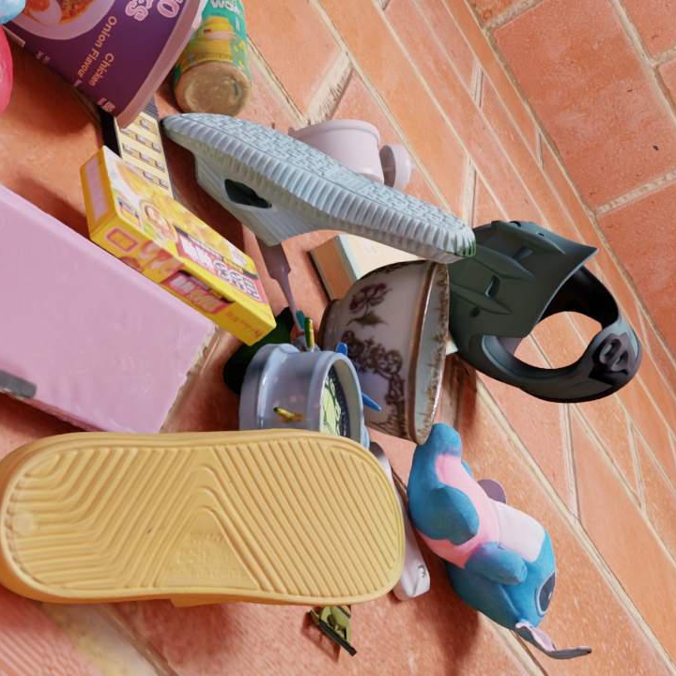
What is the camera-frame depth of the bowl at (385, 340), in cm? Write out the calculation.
Edge pixels: (416, 260), (416, 444)
Physical size parallel to the image plane ≈ 15.8 cm
Size in pixels = 444 - 260 = 184 px
Focal length ≈ 860 px
Depth = focal length · physical size / size in pixels = 860 · 15.8 / 184 = 73.8 cm
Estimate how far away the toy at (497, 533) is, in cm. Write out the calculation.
Edge pixels: (413, 456), (590, 652)
Physical size parallel to the image plane ≈ 23.2 cm
Size in pixels = √((590 - 413)² + (652 - 456)²) = 264 px
Depth = focal length · physical size / size in pixels = 860 · 23.2 / 264 = 75.6 cm
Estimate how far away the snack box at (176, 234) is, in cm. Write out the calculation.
Edge pixels: (81, 180), (274, 327)
Physical size parallel to the image plane ≈ 16.1 cm
Size in pixels = √((274 - 81)² + (327 - 180)²) = 243 px
Depth = focal length · physical size / size in pixels = 860 · 16.1 / 243 = 57.0 cm
